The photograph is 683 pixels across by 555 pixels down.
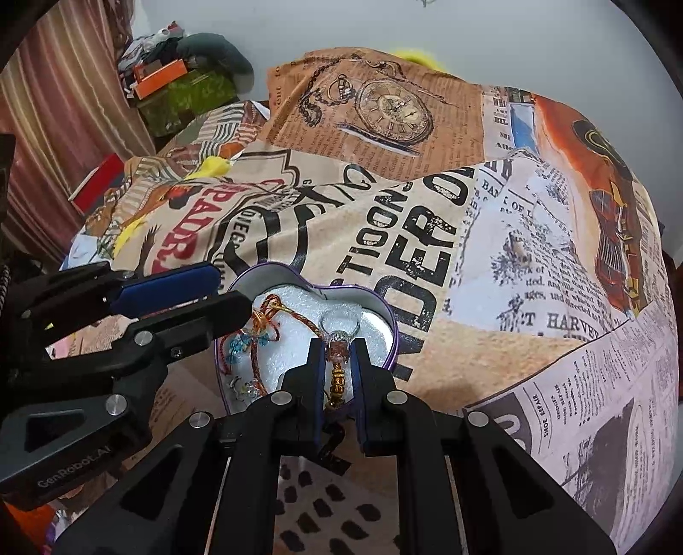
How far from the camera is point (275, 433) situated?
0.216 feet

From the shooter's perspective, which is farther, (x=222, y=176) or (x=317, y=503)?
(x=222, y=176)

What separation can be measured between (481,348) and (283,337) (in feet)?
0.362

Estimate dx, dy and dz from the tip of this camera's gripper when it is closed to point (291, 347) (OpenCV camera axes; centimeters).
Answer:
(-2.3, -0.3, 0.5)

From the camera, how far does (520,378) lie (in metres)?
0.100

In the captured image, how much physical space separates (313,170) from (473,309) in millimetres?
272

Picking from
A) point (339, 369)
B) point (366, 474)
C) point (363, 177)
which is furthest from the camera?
point (363, 177)

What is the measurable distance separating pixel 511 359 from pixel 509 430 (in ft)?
0.139

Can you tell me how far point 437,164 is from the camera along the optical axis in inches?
12.55

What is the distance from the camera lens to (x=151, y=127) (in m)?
1.091

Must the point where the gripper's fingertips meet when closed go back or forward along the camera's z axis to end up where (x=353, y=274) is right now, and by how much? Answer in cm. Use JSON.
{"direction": "forward", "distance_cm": 4.1}

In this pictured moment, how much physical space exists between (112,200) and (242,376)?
0.809 m

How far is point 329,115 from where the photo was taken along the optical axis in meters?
0.325

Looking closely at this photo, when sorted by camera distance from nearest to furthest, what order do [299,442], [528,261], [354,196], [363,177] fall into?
1. [299,442]
2. [528,261]
3. [354,196]
4. [363,177]

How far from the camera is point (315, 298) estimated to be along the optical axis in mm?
144

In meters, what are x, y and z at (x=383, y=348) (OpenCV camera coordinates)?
(0.025, 0.032, 0.125)

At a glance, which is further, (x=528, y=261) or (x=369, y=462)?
(x=528, y=261)

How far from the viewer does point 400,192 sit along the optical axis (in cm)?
19.0

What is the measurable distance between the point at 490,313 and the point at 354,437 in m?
0.107

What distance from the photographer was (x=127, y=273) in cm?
10.0

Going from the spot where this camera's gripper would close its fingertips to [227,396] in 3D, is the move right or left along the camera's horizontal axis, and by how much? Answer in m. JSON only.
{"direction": "left", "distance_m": 0.057}

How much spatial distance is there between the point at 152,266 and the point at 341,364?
0.178 metres

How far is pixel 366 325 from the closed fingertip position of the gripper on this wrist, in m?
0.022

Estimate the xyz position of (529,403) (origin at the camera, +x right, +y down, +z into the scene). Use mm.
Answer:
(91, 56, 87)

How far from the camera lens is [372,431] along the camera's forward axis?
0.068m

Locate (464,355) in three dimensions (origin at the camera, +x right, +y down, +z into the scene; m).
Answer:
(0.073, 0.041, 0.130)
